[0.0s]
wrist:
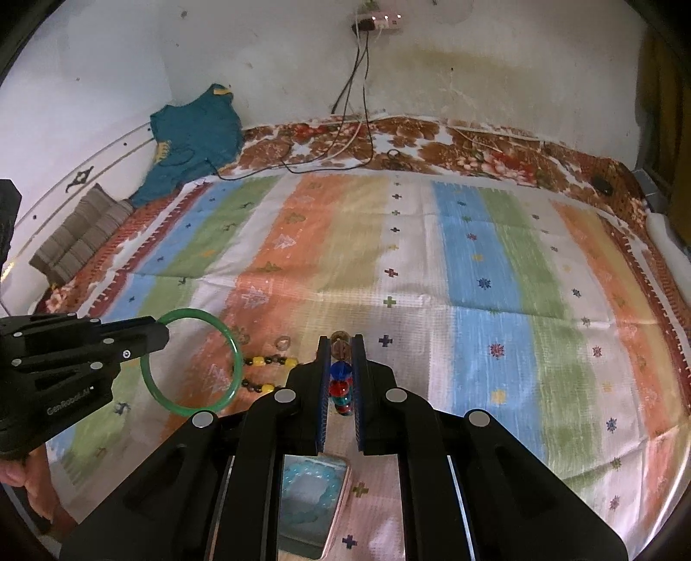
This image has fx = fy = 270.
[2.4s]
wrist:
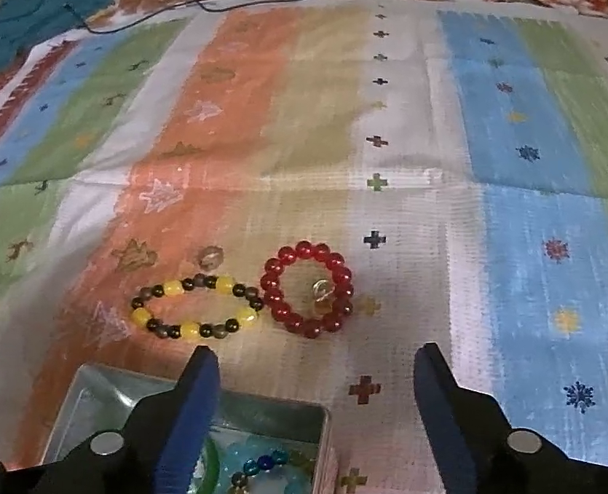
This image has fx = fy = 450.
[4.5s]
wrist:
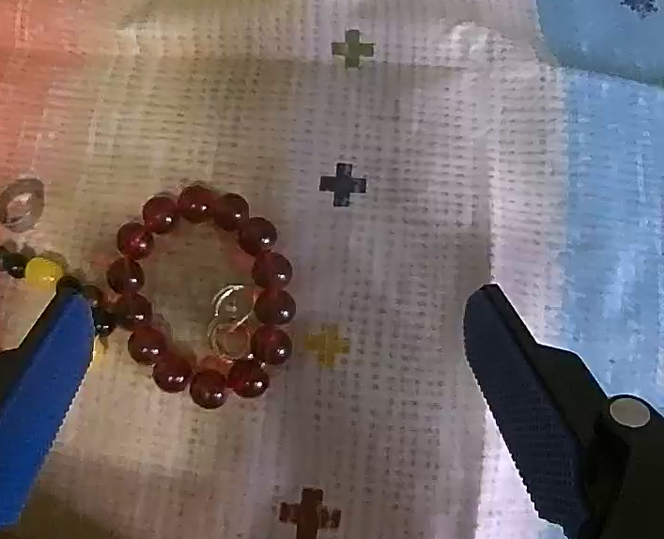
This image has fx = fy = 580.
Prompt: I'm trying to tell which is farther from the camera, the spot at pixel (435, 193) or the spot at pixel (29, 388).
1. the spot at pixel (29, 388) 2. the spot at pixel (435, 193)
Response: 2

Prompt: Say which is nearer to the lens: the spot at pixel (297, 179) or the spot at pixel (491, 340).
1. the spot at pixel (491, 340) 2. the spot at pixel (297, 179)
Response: 1

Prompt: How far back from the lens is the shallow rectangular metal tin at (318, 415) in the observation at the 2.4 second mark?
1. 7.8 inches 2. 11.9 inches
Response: 1

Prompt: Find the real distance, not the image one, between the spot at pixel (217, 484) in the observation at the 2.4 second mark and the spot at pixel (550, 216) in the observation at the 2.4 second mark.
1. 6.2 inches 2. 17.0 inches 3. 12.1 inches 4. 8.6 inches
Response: 3

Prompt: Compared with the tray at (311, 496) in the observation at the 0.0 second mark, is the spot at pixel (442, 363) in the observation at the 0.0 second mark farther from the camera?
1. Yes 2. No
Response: 1

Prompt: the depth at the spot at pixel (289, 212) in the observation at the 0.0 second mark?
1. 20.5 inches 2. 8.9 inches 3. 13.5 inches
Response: 1

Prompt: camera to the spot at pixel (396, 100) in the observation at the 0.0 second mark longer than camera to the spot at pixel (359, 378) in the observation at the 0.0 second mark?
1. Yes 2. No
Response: 1

